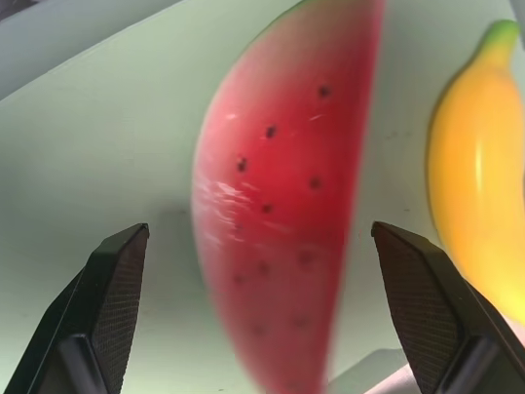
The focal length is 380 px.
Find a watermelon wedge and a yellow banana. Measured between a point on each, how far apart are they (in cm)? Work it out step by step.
Watermelon wedge: pixel (281, 140), depth ~ 13.4 cm
Yellow banana: pixel (475, 157), depth ~ 15.3 cm
Difference in the image plane ~ 8.1 cm
Depth difference = 15.3 - 13.4 = 1.9 cm
Straight-line distance = sqrt(difference in the image plane**2 + depth difference**2) = sqrt(8.1**2 + 1.9**2) = 8.3 cm
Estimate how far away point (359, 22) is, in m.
0.132
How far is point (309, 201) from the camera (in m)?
0.142
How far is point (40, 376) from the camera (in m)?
0.066
